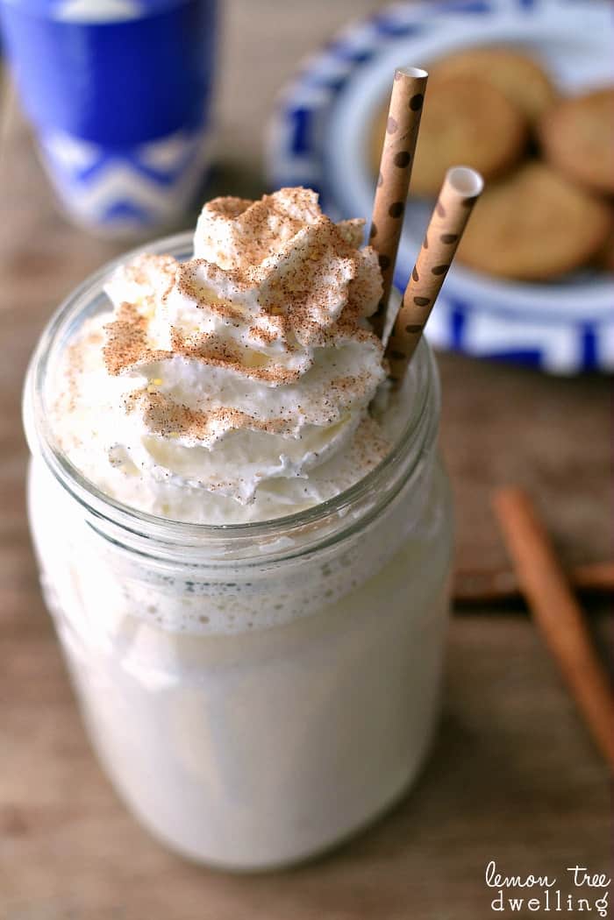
To pick up the glass mason jar, how wide is it across, in millimetres?
About 91 mm.
the whipped cream swirl, width
Measure in millimetres.
About 72 mm.
Width of the mason jar rim please. Measure in millimetres.
About 79 mm.
Can I get the width of the polka dot paper straw @ x=395, y=176, in millimetres?
About 5 mm.
